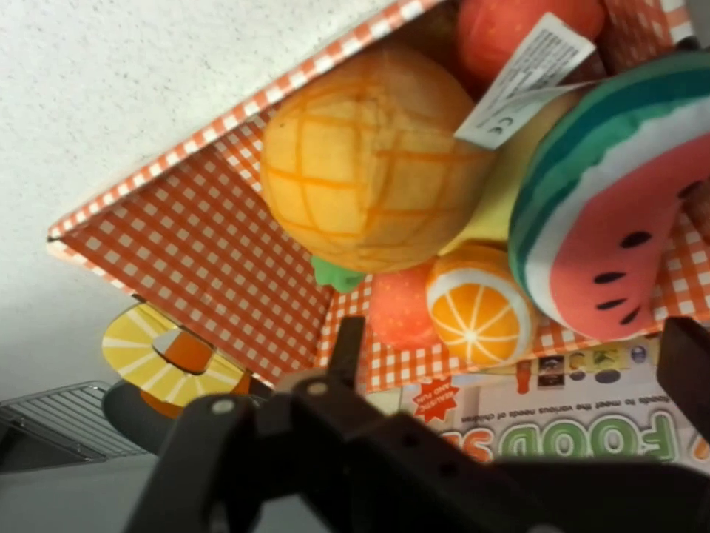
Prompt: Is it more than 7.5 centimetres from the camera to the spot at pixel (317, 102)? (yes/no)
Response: Yes.

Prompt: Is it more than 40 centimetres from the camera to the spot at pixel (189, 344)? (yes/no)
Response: No.

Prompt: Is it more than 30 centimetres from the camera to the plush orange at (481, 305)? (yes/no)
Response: No.

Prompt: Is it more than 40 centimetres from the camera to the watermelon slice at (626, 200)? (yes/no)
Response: No.

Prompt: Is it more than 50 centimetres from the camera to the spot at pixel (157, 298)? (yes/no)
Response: No.

